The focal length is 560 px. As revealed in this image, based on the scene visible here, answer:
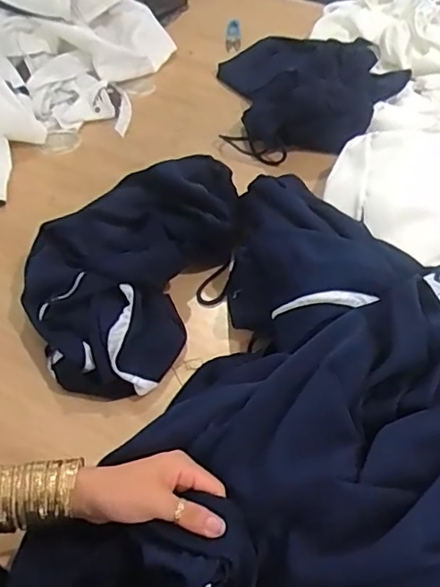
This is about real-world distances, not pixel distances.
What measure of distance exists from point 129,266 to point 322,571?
38.6 cm

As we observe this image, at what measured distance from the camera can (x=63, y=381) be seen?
58.5 centimetres

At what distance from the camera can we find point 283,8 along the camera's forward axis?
3.957ft

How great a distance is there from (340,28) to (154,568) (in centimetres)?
100.2

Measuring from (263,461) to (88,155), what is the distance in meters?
0.602

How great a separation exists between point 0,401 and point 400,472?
40.3 cm

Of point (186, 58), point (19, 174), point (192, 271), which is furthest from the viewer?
point (186, 58)

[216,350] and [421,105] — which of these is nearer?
[216,350]

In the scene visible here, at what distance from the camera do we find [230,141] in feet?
2.906

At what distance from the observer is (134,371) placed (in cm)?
57.0

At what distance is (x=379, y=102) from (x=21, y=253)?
0.573 metres

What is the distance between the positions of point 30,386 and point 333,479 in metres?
0.337

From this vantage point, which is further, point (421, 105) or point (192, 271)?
point (421, 105)

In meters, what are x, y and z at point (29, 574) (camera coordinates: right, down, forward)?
(-0.156, 0.230, 0.458)

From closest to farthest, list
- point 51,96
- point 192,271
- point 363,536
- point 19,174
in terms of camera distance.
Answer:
point 363,536
point 192,271
point 19,174
point 51,96

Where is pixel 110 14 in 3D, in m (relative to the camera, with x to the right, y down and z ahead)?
(-0.210, -0.536, 1.078)

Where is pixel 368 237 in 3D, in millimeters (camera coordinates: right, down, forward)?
(166, -63, 617)

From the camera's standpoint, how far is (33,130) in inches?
35.16

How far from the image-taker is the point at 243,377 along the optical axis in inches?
20.31

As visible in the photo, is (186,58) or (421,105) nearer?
(421,105)

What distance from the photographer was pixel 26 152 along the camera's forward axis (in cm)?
88.5

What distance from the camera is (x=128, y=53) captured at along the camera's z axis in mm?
1010

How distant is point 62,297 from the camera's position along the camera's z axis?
623mm
